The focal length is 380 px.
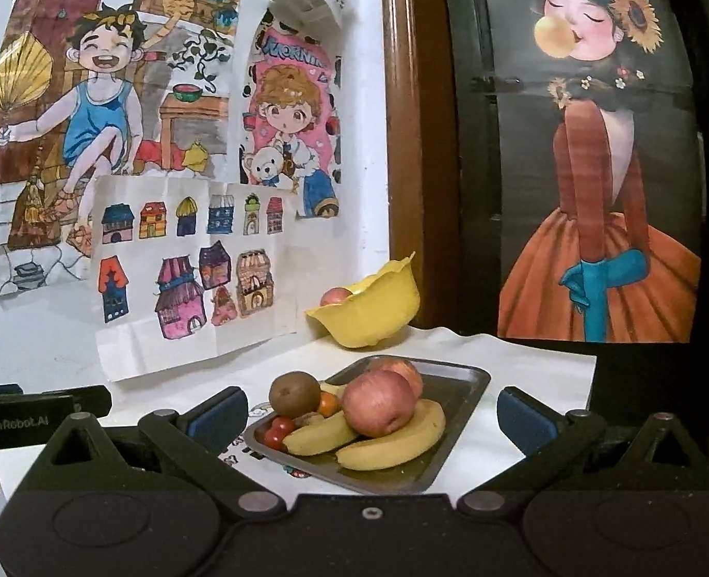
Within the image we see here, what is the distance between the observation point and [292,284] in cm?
68.8

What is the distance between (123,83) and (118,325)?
315 mm

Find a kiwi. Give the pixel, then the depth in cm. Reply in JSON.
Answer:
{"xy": [294, 393], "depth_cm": 38.9}

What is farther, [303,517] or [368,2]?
[368,2]

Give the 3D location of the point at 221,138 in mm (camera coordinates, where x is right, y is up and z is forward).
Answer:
(-204, 227, 533)

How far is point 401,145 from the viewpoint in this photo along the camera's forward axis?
30.26 inches

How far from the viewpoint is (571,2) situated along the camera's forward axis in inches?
28.21

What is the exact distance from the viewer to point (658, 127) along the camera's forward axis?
2.328 ft

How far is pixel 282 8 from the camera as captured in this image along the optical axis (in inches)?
22.44

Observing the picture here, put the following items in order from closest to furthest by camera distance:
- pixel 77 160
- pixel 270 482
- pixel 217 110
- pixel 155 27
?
pixel 270 482
pixel 77 160
pixel 155 27
pixel 217 110

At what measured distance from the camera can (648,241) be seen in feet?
2.549

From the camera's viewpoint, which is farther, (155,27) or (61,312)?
(155,27)

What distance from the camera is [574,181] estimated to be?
826 mm

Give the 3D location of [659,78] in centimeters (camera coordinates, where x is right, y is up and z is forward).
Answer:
(81.0, 57.5, 67.7)

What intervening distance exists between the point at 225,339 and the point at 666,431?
567 millimetres

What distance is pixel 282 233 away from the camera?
658 mm

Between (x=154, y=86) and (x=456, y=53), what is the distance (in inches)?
30.74

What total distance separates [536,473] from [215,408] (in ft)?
0.286

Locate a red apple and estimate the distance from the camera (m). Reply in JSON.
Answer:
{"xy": [380, 402], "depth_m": 0.338}

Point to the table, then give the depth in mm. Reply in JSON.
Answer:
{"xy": [533, 380], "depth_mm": 504}

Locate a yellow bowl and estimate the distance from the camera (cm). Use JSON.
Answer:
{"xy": [373, 316], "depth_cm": 61.5}
